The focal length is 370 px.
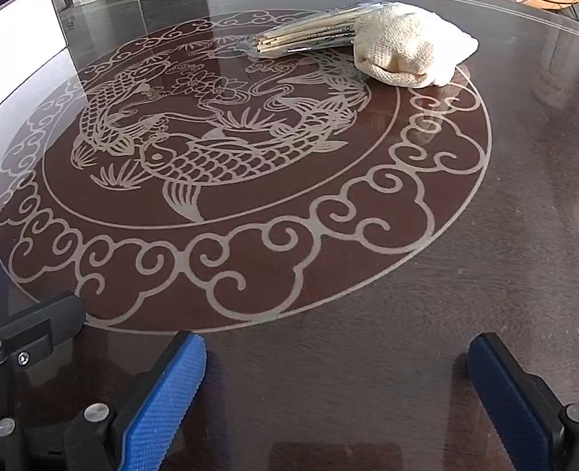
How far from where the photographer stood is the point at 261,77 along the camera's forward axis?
228mm

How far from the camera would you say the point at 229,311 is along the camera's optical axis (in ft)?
0.423

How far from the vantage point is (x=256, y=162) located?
17.5cm

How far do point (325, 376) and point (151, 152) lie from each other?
5.91 inches

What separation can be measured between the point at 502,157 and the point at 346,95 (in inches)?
3.82

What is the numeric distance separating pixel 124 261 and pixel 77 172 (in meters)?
0.085

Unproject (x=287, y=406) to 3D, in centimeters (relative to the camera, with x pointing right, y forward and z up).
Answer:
(-0.2, 10.6, -5.3)

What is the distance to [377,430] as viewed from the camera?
3.85 inches

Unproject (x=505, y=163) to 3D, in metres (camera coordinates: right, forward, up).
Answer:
(0.109, 0.160, 0.037)

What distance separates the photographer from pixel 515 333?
0.356ft

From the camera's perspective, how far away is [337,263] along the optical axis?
13.6 centimetres

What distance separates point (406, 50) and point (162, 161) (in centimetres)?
14.6

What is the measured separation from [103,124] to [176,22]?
0.624 ft

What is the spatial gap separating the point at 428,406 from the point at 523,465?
0.042m

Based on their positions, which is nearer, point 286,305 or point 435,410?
point 435,410

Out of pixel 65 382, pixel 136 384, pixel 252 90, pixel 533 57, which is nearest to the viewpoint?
pixel 136 384

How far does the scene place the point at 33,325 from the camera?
103mm

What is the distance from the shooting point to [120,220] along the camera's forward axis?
6.39 inches

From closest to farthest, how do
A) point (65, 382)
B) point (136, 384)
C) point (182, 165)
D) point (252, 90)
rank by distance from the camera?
point (136, 384), point (65, 382), point (182, 165), point (252, 90)

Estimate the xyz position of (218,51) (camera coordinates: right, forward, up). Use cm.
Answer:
(-6.0, 26.4, 14.7)

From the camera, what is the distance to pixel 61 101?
260 millimetres

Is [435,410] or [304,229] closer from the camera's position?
[435,410]

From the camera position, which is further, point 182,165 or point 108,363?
point 182,165
